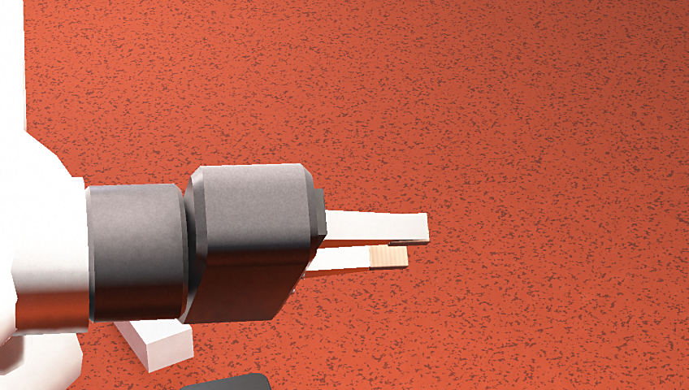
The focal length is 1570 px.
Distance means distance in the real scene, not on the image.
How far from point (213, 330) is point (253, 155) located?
0.902 feet

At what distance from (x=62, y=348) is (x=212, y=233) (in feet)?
1.371

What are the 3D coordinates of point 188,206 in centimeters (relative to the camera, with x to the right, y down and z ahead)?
(-7.8, 0.6, 78.6)

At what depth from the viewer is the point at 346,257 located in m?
0.864

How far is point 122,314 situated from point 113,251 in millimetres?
38

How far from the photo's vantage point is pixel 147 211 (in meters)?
0.793

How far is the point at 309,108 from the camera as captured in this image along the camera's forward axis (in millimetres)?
1664

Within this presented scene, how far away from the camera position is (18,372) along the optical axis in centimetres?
109.9

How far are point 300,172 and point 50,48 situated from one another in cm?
105.7

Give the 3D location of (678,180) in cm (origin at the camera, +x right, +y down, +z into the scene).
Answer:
(33.0, -1.4, 155.2)

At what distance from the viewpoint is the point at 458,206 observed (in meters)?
1.517

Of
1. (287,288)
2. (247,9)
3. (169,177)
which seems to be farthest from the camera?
(247,9)

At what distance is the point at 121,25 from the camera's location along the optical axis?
1.812m

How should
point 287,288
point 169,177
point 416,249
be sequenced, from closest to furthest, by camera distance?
point 287,288 < point 416,249 < point 169,177

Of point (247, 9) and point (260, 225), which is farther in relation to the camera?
point (247, 9)

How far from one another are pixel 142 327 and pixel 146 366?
3.3 cm

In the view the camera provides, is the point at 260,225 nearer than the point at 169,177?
Yes

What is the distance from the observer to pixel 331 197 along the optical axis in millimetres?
1530

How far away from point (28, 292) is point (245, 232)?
11.4cm

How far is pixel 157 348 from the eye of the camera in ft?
4.304

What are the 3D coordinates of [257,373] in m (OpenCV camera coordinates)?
(-0.072, 0.149, 1.309)

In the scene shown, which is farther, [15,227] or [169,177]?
[169,177]

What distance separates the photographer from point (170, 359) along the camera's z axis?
4.351 feet
